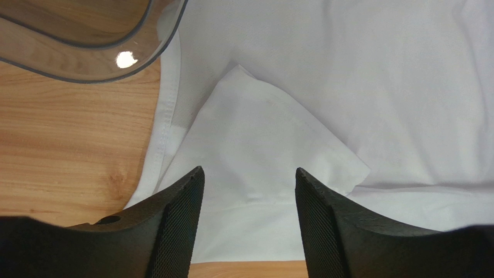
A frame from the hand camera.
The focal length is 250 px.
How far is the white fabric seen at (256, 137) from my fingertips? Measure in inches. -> ~3.4 inches
